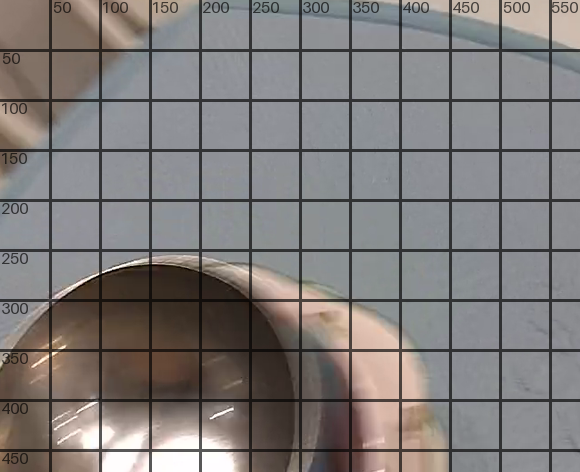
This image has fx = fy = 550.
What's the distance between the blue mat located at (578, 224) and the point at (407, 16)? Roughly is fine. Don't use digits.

Ten inches

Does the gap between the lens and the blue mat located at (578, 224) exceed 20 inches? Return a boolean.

False

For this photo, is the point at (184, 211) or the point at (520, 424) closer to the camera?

The point at (520, 424)

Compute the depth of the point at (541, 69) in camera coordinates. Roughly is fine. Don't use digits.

Fifteen inches

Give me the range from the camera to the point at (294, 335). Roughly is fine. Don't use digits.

Five inches

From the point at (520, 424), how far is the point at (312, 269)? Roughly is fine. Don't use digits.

Five inches

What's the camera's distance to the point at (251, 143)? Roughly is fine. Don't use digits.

Fifteen inches

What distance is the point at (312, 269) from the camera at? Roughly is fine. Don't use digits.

Twelve inches

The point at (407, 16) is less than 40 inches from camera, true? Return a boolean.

True

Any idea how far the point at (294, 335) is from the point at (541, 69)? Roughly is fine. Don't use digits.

Thirteen inches

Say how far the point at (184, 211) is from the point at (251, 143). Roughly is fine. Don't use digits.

Three inches

